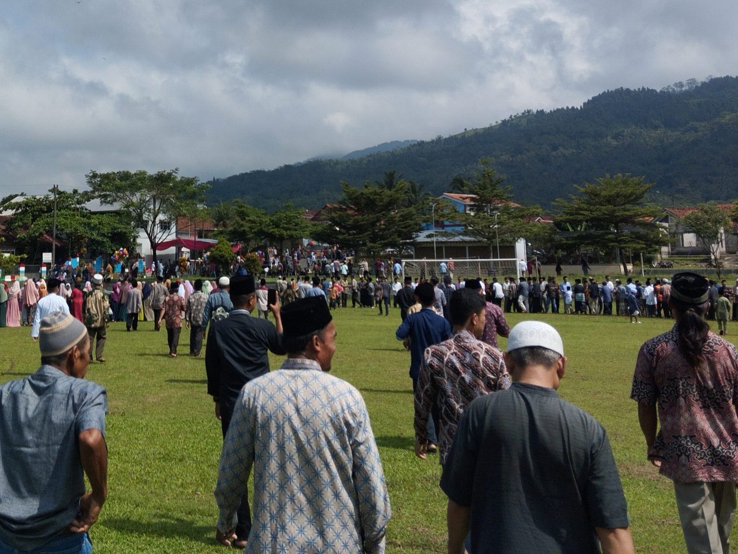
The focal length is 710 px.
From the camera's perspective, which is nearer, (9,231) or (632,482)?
(632,482)

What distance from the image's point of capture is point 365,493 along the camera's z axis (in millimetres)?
2960

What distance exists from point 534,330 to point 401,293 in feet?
72.2

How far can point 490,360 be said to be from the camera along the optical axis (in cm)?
469

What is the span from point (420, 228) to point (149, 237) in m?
21.9

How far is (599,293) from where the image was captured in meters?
32.3

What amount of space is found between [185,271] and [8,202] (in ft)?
77.6

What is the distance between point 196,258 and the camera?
58.7m

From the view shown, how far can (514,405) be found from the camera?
2.77 m

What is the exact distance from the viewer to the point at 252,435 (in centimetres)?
304

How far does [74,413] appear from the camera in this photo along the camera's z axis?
2.98 metres

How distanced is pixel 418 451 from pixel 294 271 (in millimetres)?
42895

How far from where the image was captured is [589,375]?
14082 mm

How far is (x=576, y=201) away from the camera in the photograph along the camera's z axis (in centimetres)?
5481

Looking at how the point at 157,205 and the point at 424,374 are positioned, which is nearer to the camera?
the point at 424,374

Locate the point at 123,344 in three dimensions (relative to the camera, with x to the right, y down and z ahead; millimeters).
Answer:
(-6522, 1791, 18590)

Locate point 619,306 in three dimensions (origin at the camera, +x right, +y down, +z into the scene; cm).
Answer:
(1134, 132, 3249)

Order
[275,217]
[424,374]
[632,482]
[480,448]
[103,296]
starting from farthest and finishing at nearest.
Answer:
[275,217] → [103,296] → [632,482] → [424,374] → [480,448]

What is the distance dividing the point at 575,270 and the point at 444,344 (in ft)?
179

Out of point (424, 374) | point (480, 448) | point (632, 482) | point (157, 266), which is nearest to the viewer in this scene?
point (480, 448)

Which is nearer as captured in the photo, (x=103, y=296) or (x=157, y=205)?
(x=103, y=296)

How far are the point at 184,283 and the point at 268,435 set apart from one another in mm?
23714

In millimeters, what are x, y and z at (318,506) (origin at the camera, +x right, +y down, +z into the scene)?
(-209, 950, 2932)
